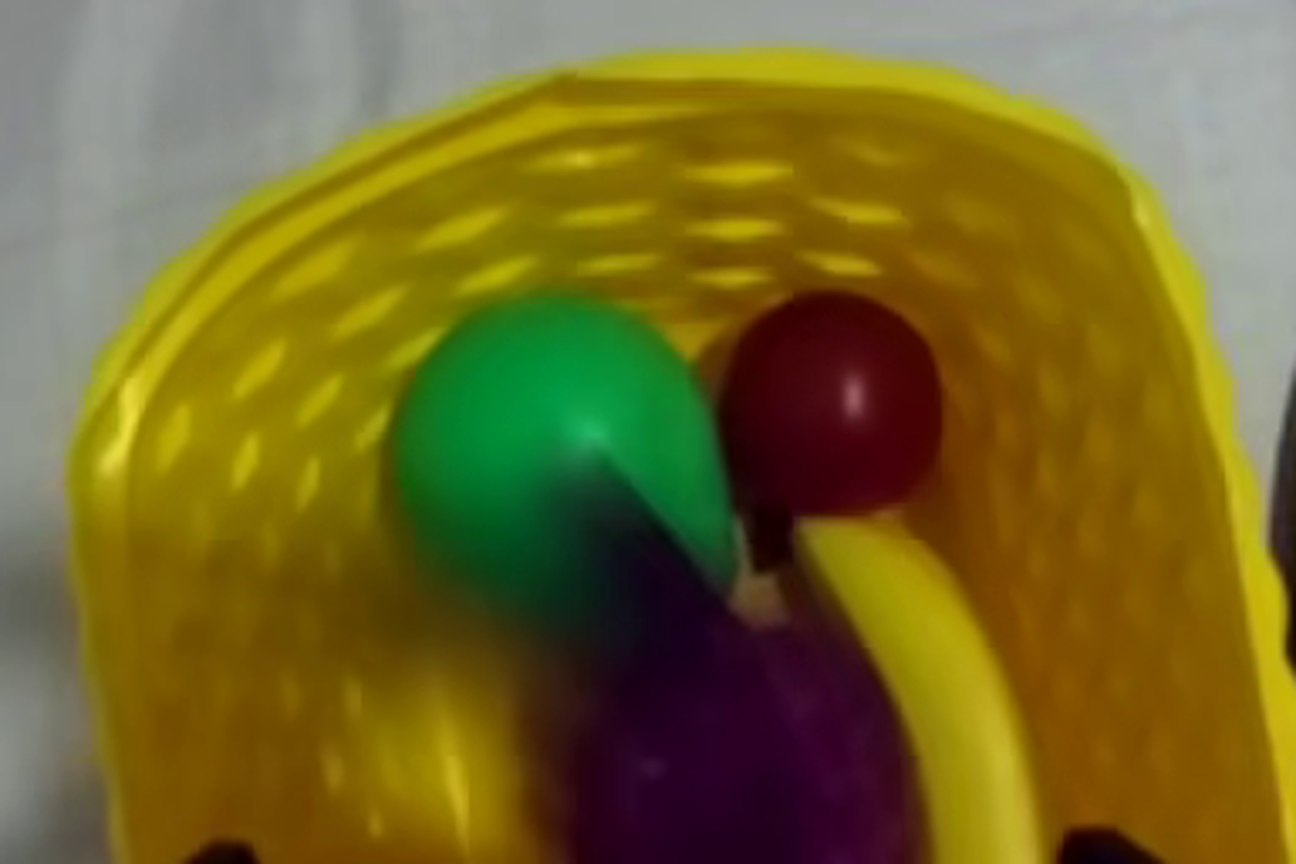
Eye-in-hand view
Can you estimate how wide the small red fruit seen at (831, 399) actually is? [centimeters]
It measures about 4.6 cm.
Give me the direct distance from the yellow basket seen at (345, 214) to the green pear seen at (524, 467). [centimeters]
It's about 5.7 cm.
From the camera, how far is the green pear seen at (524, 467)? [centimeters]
The depth is 24.1 cm.
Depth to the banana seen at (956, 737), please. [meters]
I'd say 0.258 m.
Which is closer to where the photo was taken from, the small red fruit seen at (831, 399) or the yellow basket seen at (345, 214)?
The yellow basket, by the look of it.
